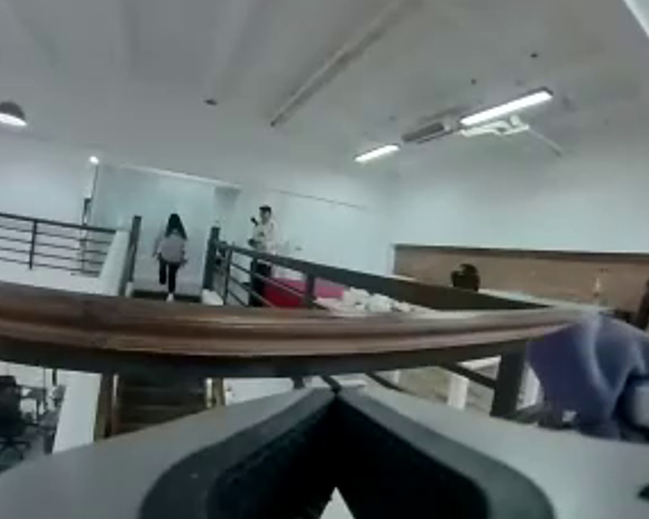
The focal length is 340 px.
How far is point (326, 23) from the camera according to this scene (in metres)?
3.648

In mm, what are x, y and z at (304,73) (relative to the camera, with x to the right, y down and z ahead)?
(-336, -2909, 4942)

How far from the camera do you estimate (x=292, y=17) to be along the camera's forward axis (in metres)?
3.593

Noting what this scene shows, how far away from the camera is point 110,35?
4019 mm

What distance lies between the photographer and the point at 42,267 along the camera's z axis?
209.53 inches

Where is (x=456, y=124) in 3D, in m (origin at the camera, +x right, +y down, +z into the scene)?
(1.770, -1.791, 4.200)

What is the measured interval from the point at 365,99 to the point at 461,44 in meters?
2.019

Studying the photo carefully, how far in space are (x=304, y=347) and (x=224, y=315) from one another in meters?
0.102

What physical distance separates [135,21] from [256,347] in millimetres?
5369

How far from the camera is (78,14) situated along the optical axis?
348.0cm

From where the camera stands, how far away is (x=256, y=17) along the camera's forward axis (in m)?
3.630

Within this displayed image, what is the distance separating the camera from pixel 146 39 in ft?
13.794

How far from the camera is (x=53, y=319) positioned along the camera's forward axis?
29.8 centimetres

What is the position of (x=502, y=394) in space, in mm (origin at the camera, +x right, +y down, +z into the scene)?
(473, 375, 851)

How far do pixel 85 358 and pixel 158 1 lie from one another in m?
4.854

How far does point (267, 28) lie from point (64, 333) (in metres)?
4.719

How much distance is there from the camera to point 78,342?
30.5 cm
